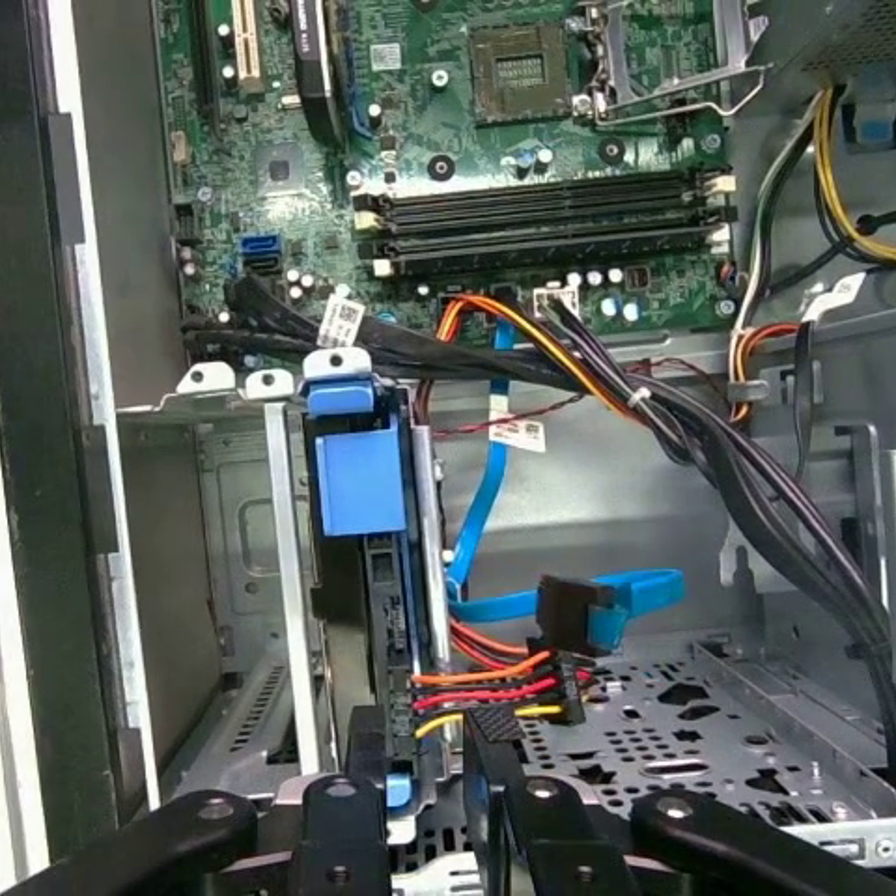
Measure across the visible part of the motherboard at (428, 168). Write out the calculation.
Real size: about 24.3 cm
Edge pixels: (170, 168), (725, 168)
Apparent size = 725 - 170 = 555 px
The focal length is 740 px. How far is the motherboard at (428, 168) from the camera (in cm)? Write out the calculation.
Depth = focal length * real size / apparent size = 740 * 24.3 / 555 = 32.4 cm
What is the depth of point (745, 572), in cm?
29.1
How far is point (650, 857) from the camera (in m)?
0.107
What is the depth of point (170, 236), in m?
0.316
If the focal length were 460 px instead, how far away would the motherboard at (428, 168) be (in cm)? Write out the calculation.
Depth = focal length * real size / apparent size = 460 * 24.3 / 555 = 20.1 cm
